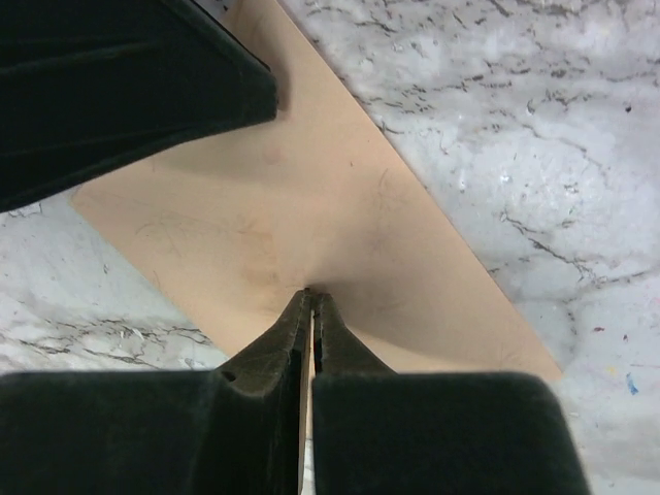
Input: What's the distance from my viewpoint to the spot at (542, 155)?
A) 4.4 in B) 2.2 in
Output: A
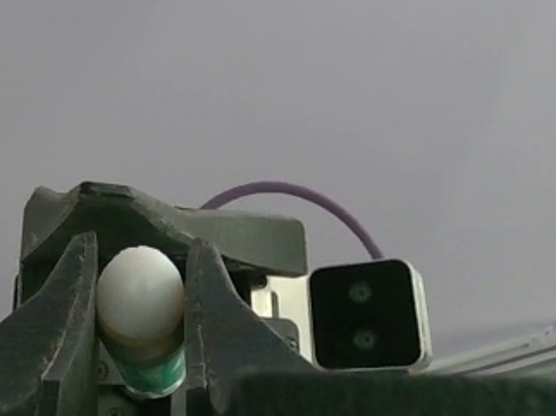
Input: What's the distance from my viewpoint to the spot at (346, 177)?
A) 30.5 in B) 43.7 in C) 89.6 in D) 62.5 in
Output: A
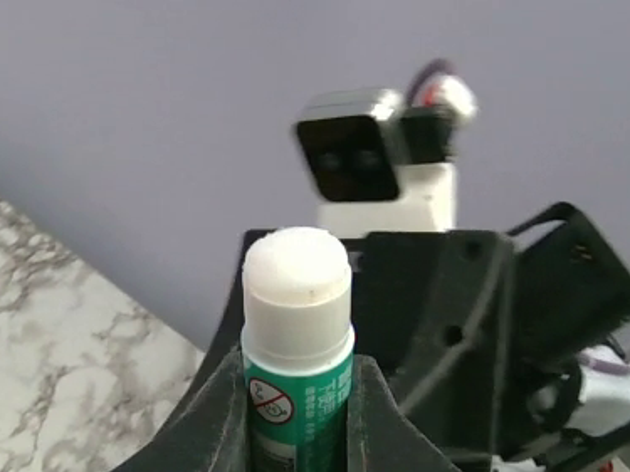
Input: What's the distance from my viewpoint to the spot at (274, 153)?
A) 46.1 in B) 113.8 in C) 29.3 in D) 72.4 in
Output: C
